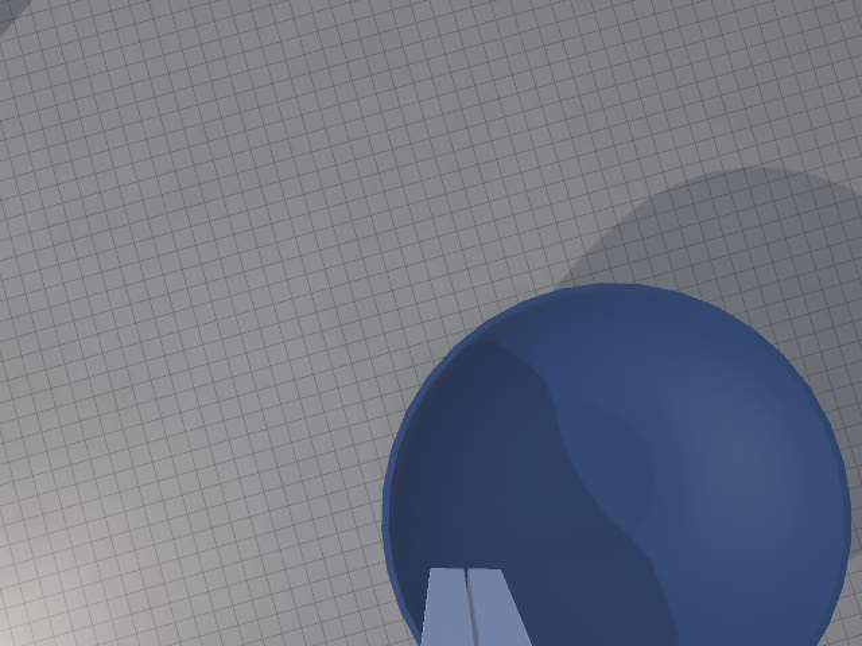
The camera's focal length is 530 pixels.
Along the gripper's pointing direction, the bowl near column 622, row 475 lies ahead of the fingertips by 13.5 centimetres.
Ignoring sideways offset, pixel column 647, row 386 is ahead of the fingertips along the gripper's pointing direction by 12.9 centimetres.
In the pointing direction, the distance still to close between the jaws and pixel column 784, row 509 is 10.3 centimetres.
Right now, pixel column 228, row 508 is 18.3 centimetres from the gripper tips.
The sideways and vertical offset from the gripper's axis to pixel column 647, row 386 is 10.1 centimetres to the right and 4.2 centimetres up.
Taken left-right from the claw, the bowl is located 9.1 centimetres to the right.
